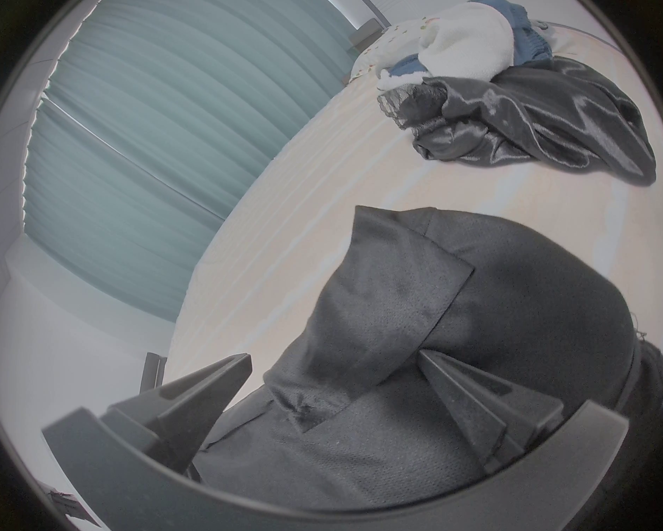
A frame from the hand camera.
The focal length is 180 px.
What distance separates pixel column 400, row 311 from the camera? About 8.9 cm.
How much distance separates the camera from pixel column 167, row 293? It's 150.7 cm away.
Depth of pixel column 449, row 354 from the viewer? I'd estimate 7.3 cm.
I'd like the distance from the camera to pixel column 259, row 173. Close to 117.2 cm.
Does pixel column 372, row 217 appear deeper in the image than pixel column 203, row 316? no
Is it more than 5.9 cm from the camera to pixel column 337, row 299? yes
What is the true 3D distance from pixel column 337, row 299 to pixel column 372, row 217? approx 6.4 cm
